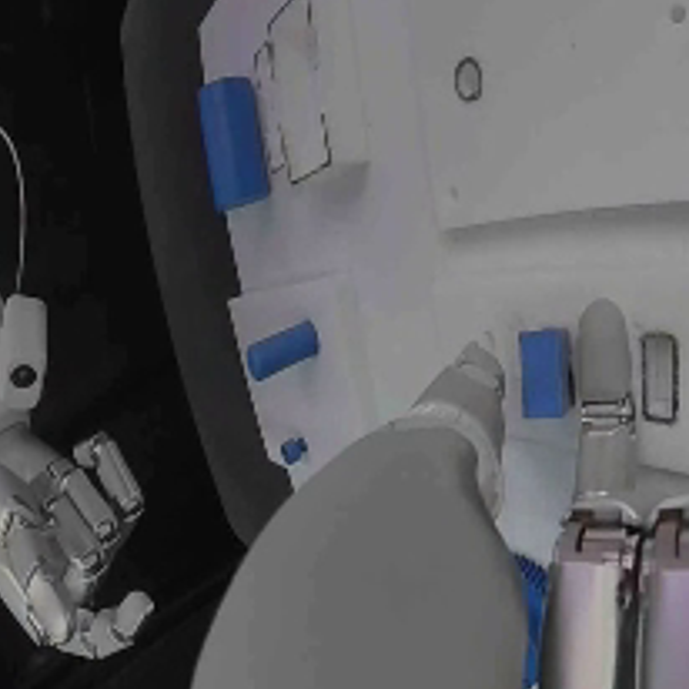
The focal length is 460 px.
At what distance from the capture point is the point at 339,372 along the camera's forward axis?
0.739 feet

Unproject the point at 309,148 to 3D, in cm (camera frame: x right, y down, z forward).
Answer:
(-1.8, -6.8, 19.9)

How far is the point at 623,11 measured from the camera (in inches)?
3.88

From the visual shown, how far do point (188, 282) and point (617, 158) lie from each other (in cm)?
39.8

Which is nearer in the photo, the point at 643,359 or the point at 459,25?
the point at 643,359

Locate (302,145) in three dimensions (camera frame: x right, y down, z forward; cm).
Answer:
(-2.2, -7.0, 20.3)

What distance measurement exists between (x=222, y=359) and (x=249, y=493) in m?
0.11

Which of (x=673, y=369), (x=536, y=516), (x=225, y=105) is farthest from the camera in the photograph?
(x=225, y=105)

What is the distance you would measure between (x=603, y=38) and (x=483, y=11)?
4.4cm

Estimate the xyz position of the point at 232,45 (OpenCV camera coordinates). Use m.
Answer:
(-0.081, -0.151, 0.280)

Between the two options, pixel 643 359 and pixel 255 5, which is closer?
pixel 643 359

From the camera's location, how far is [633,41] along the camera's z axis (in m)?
0.10

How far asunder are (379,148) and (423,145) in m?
0.03

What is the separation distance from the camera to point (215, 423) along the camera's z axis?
1.510 ft

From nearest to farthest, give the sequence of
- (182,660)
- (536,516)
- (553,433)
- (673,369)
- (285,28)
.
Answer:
(673,369), (553,433), (536,516), (285,28), (182,660)

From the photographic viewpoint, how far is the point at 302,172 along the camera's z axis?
20.4 cm

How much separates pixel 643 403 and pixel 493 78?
9.7 centimetres

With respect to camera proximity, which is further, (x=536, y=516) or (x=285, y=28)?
(x=285, y=28)

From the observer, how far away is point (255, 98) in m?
0.25

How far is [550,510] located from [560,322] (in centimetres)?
6.3

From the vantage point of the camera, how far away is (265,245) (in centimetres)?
28.3

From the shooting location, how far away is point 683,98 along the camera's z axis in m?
0.09

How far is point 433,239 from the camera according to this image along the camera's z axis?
17.5 centimetres
